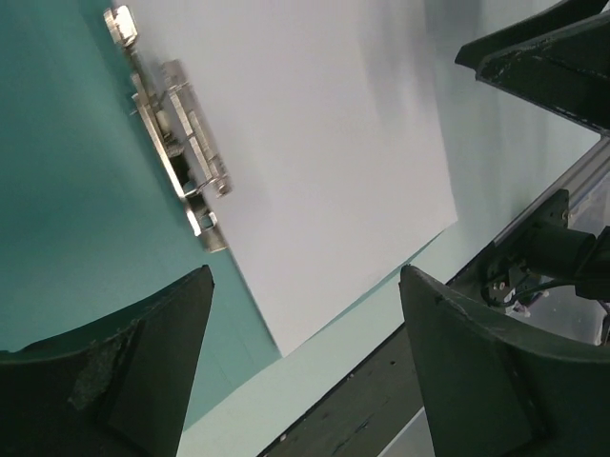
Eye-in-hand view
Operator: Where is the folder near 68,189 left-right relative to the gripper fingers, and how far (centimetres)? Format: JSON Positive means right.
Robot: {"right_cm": -11.2}
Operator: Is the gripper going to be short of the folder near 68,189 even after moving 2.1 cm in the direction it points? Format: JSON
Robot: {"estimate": true}
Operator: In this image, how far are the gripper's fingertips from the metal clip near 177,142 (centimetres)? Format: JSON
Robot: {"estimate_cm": 10.2}
